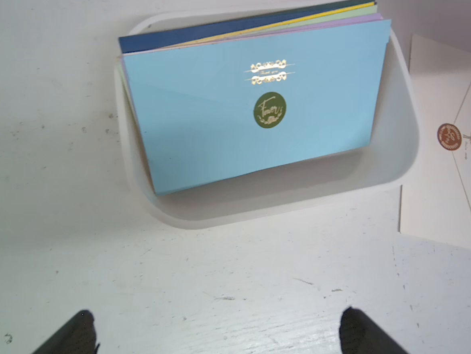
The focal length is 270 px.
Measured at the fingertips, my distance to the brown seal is 13 inches.
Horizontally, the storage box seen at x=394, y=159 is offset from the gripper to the right.
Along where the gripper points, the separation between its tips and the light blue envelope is 6 inches.
